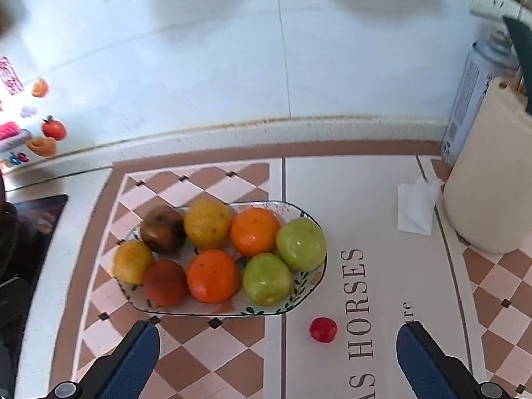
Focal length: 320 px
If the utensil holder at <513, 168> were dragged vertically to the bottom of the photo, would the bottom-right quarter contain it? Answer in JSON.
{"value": "yes"}
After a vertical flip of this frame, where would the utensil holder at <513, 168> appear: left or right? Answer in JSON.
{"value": "right"}
